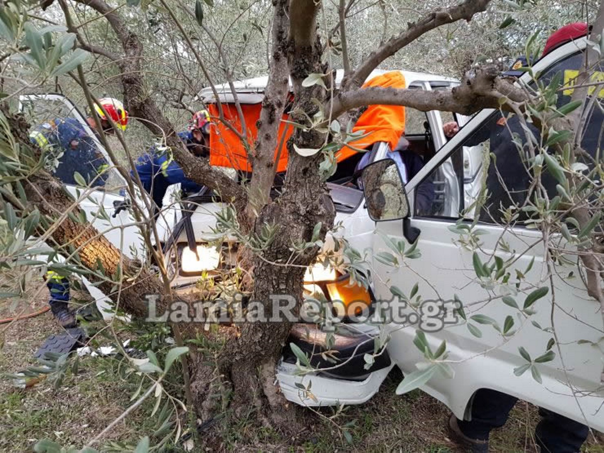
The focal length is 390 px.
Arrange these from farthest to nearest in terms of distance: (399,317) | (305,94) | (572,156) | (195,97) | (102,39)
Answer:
(102,39) → (195,97) → (399,317) → (305,94) → (572,156)

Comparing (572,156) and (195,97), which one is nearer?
(572,156)

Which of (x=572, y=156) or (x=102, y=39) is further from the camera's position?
(x=102, y=39)

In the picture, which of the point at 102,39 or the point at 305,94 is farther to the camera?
the point at 102,39

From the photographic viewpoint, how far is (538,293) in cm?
113

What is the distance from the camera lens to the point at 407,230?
216 centimetres

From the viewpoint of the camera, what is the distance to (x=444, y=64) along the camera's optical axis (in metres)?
5.77

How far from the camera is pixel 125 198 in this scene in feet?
6.42

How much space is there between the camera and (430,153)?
4.30 metres

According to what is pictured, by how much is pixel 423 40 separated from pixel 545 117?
586 centimetres

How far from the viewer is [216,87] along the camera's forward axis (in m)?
3.53

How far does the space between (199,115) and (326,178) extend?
258 cm

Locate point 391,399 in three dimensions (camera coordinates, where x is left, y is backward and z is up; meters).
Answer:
(-0.62, -2.70, -1.20)

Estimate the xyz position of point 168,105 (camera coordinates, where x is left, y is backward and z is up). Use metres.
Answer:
(1.39, -4.07, 1.27)

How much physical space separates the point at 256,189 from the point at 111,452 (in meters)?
1.45

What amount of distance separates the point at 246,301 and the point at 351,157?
71.5 inches

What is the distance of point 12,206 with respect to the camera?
1.20 m

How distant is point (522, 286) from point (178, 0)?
6.88 ft

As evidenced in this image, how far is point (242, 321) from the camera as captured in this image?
223 cm

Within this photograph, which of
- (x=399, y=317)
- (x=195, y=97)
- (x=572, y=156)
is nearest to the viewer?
(x=572, y=156)

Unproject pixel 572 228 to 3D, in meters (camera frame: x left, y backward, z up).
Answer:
(-0.96, -1.38, -0.01)

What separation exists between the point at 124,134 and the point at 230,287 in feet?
8.35

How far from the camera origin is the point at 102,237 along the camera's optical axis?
2035 mm
